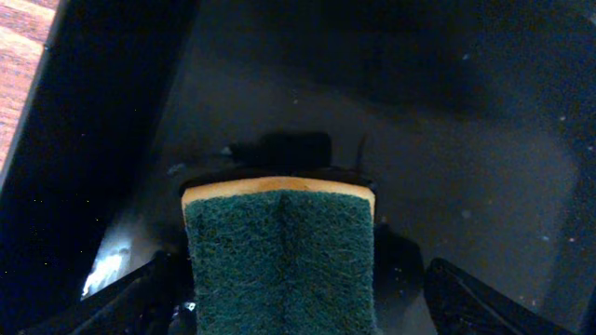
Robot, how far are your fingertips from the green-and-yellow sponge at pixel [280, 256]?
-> 0.017 metres
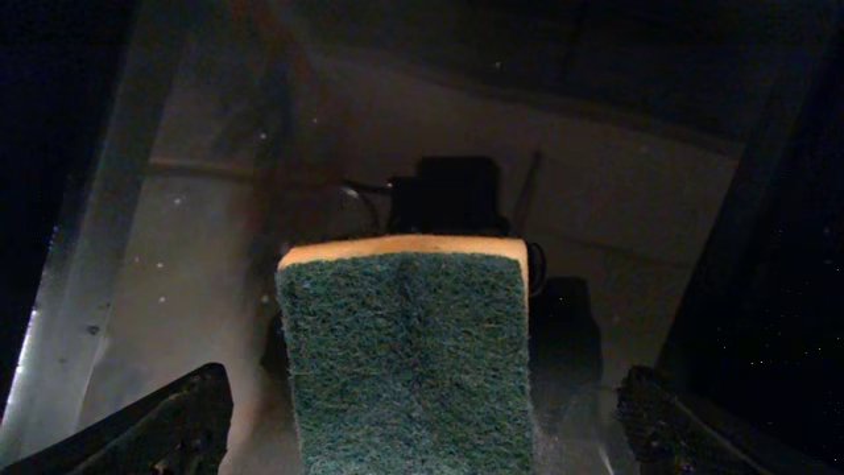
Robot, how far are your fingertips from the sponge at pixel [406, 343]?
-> 0.013 metres
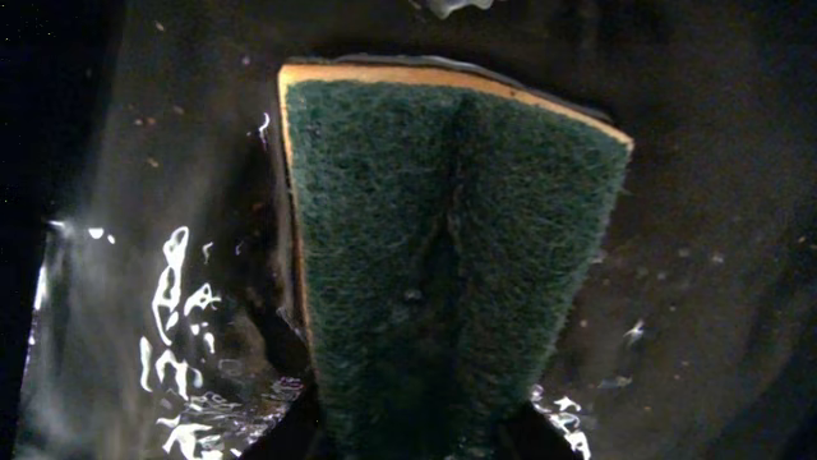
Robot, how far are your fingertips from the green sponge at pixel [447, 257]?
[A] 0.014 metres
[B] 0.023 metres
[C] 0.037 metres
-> [C] 0.037 metres
